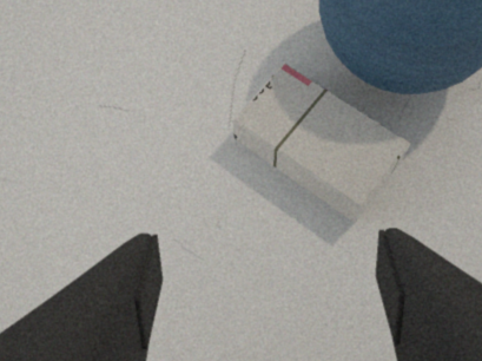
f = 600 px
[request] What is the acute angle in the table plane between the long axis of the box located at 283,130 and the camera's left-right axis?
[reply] 38 deg
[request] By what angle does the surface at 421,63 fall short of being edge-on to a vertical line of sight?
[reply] 13 deg
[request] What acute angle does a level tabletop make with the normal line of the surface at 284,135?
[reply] 90 deg
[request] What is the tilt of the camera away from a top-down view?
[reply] 23 deg
